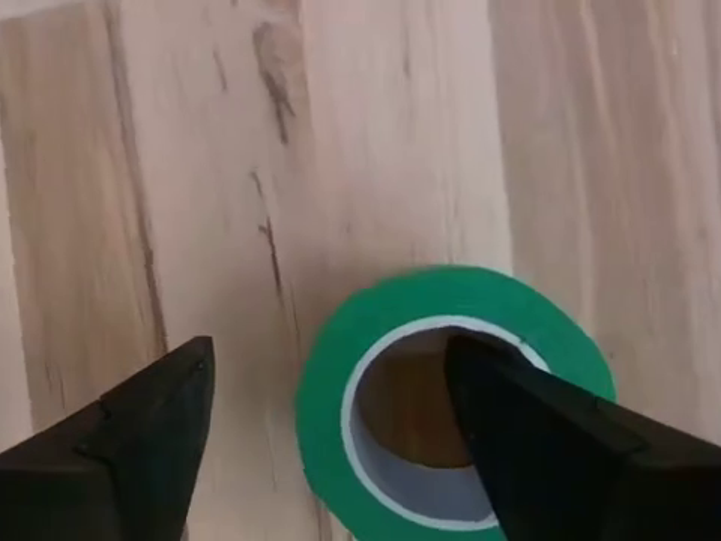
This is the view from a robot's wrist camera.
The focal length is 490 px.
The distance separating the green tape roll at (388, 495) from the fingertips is 30 mm.
